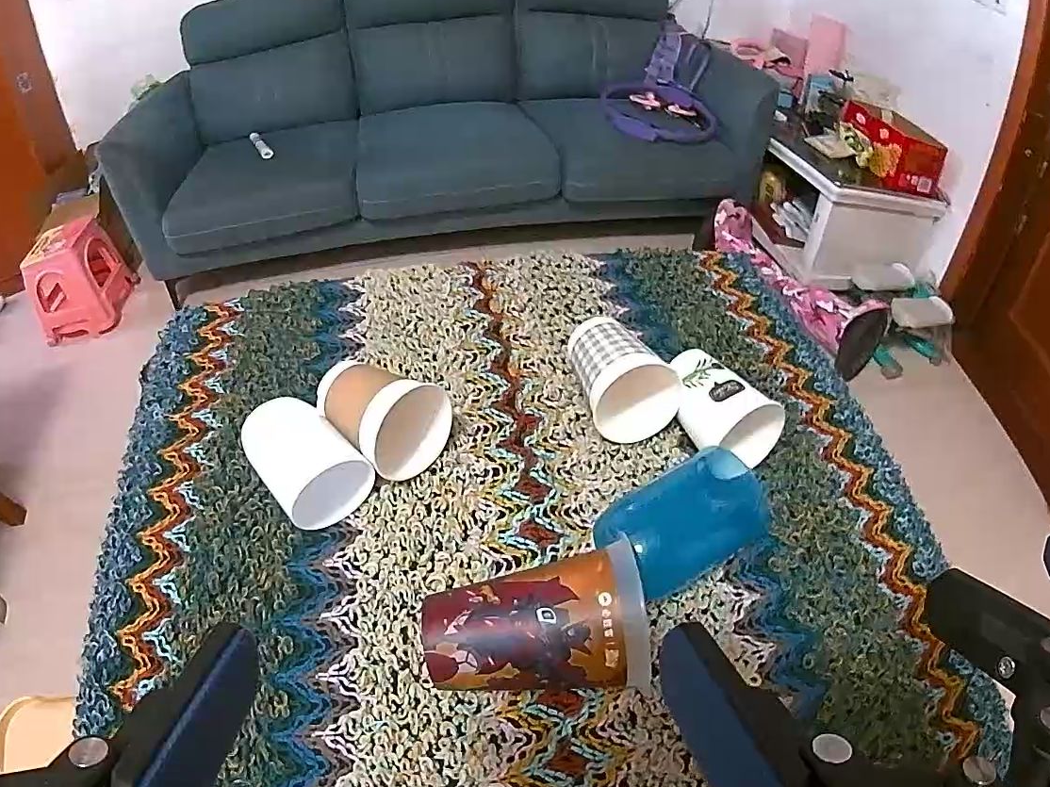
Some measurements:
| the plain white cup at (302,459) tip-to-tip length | 10 cm. |
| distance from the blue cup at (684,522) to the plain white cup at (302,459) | 24 cm. |
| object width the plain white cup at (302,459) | 6 cm. |
